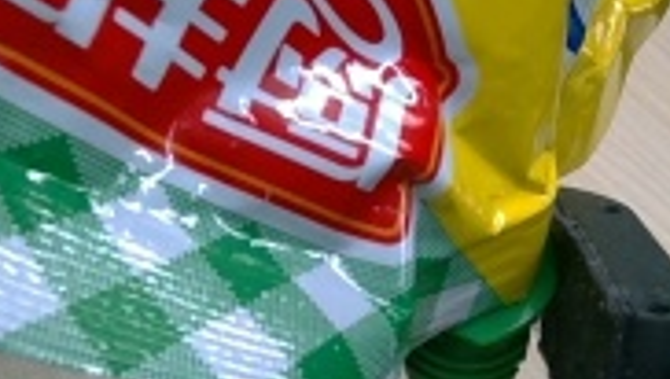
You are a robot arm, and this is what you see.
(1) How long would a straight line from the spot at x=598, y=296 to the spot at x=71, y=185 be (cm)?
Solution: 5.1 centimetres
(2) How long would a straight line from the spot at x=631, y=366 to the spot at x=204, y=307 be (cm)?
Solution: 4.0 centimetres
(3) How long would a straight line from the spot at x=86, y=170 to the spot at x=370, y=325 be (cm)?
Solution: 2.8 centimetres
(4) Estimate depth: the spot at x=631, y=366. I need it in cm.
Solution: 7.4 centimetres
(5) How far back from the lens is the spot at x=598, y=296 (cm)?
Solution: 8.0 centimetres
(6) Which is nearer to us in this shot, the spot at x=370, y=325 or the spot at x=35, y=373?
Solution: The spot at x=370, y=325
